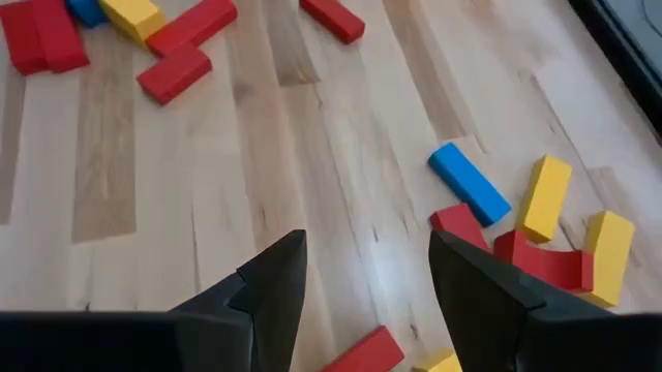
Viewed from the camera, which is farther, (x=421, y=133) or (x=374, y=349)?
(x=421, y=133)

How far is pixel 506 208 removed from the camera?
272 mm

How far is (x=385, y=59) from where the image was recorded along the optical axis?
0.34 m

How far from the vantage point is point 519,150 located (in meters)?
0.31

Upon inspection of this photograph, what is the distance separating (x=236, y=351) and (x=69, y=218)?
0.28 m

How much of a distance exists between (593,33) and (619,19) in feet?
0.08

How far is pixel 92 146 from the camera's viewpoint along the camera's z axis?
28.0cm

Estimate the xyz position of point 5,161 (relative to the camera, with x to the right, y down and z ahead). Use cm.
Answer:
(-26.7, -2.1, 26.8)

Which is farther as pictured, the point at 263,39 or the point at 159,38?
the point at 263,39

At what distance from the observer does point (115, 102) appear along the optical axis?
0.30 metres

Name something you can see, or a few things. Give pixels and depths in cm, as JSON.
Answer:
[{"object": "lone blue block", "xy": [470, 185], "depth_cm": 27.7}]

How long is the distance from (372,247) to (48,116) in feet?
0.98

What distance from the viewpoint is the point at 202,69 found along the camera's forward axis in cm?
30.9

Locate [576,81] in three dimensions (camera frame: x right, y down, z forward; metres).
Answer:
(0.253, -0.112, 0.350)

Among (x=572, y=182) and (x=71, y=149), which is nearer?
(x=71, y=149)

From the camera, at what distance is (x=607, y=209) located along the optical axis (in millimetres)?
295

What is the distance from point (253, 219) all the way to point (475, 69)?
0.27 metres

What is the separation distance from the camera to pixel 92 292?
0.24m
